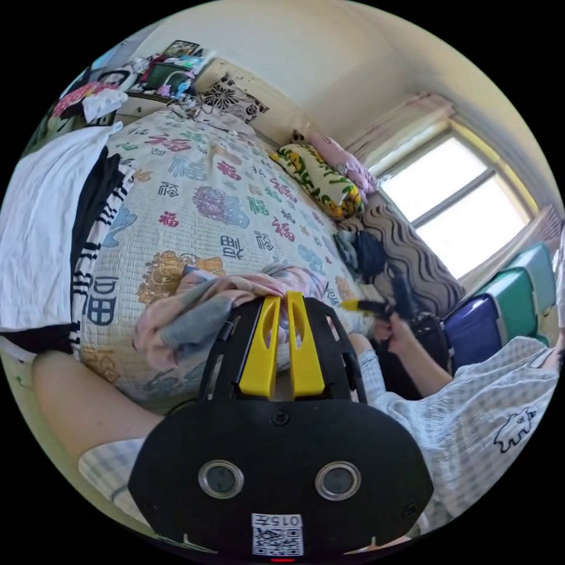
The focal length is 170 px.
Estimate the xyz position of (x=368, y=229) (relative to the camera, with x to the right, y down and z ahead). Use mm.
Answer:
(685, -478, 1211)

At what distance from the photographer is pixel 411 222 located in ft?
4.29

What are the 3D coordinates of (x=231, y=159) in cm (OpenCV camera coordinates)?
(-26.4, -63.1, 64.0)

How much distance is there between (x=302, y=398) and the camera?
0.06 metres

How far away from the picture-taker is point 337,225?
1368 millimetres

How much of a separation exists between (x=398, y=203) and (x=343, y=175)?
2.676ft

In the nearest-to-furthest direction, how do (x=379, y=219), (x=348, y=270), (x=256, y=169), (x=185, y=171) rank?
(x=185, y=171), (x=256, y=169), (x=348, y=270), (x=379, y=219)

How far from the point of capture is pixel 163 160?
34.1 cm

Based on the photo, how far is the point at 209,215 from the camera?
385mm

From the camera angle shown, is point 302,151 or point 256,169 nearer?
point 256,169

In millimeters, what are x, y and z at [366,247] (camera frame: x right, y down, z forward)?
(544, -268, 998)

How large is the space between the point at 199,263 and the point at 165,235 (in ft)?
0.32

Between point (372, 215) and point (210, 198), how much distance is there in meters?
1.30

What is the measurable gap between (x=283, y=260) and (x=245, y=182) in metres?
0.41

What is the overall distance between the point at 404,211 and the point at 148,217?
205.4 centimetres

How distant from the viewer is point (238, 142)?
0.89 meters

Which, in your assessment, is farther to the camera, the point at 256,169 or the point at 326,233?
the point at 326,233

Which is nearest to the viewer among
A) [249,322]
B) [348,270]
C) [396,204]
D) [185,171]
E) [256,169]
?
[249,322]

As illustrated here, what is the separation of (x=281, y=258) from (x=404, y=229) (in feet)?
3.73

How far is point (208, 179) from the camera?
44.9 cm

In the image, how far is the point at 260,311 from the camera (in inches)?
4.06

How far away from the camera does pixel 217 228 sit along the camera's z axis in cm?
38.6
